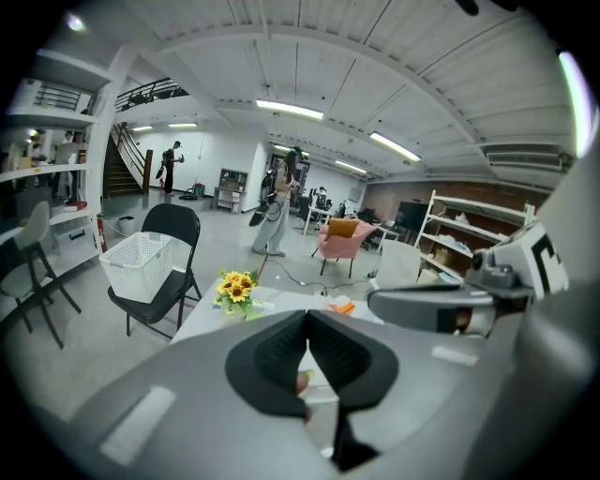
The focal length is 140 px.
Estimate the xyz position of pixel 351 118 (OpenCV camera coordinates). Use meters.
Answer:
(0.956, -2.492, 2.305)

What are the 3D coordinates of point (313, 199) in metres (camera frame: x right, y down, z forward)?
(0.230, -1.025, 3.513)

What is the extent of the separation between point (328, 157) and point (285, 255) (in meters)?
4.262

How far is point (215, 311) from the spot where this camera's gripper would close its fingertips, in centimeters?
63.1

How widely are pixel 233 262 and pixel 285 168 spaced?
54.00 inches

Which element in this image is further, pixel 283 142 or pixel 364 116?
pixel 283 142

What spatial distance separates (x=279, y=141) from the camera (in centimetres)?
428.5

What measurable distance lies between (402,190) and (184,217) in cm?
543.7

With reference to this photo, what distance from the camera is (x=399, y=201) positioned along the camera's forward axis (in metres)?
4.117

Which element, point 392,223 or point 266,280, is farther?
point 392,223

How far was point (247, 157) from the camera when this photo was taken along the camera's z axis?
3.737 metres

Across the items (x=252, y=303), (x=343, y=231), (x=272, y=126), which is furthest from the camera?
(x=272, y=126)

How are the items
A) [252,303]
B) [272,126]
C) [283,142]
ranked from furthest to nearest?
[283,142], [272,126], [252,303]

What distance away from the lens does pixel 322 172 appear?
200.20 inches

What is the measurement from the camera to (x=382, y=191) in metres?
5.106

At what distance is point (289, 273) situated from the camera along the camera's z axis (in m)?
1.786

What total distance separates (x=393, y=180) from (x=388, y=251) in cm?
492.2

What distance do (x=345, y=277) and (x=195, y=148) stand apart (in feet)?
18.231

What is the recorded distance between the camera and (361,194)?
545.8 centimetres

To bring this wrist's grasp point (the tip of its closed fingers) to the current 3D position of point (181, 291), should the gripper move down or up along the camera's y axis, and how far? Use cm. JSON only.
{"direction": "down", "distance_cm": 21.8}

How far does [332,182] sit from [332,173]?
32.9 cm

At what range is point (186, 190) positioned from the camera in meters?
3.678

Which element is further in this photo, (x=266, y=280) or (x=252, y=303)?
(x=266, y=280)

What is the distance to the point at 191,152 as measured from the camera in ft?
11.161

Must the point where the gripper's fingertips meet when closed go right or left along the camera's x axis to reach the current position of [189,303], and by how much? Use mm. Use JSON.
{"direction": "left", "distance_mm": 934}

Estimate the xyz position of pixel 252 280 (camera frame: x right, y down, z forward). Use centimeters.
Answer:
(-22.2, 17.8, 57.4)

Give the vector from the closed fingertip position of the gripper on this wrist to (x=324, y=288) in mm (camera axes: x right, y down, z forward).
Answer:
(238, 540, 1543)
